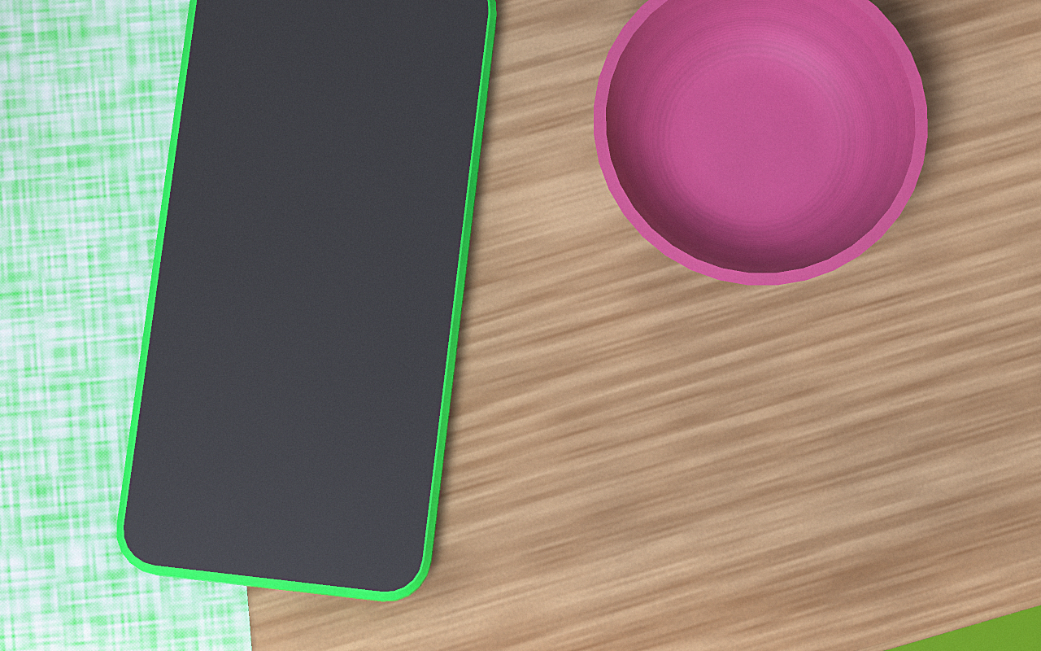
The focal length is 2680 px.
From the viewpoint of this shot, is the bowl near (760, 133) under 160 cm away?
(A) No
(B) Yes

(B)

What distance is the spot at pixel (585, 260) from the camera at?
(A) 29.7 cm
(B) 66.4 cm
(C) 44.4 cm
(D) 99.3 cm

(B)

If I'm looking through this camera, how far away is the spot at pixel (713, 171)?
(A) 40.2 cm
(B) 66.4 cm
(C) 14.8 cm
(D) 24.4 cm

(B)

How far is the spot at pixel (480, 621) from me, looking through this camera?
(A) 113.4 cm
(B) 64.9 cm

(B)

